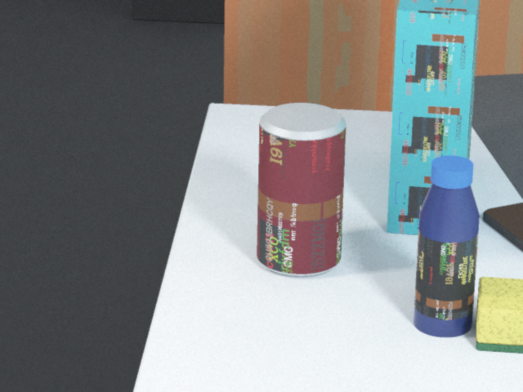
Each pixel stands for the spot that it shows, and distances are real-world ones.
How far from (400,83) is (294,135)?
4.65 inches

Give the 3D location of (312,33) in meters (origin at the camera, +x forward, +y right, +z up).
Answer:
(2.203, 0.053, 0.169)

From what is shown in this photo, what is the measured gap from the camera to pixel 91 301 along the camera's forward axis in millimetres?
3165

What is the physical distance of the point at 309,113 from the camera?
1.622 meters

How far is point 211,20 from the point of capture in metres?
4.266

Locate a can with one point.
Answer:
(301, 189)

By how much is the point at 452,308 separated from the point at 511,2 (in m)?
0.696

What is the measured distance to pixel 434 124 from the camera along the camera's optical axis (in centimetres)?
167.1

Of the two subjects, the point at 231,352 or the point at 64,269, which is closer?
the point at 231,352

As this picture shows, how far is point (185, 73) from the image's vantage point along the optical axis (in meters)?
4.022

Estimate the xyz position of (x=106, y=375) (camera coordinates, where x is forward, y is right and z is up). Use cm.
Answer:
(296.4, -21.6, -25.0)

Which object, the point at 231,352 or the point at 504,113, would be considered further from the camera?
the point at 504,113

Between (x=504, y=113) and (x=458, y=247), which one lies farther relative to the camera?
(x=504, y=113)

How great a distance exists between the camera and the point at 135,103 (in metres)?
3.879

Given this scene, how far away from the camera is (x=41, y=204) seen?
347.3 cm

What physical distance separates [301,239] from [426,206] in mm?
132

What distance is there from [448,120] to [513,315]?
0.681ft

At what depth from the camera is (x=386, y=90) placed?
222.3 cm
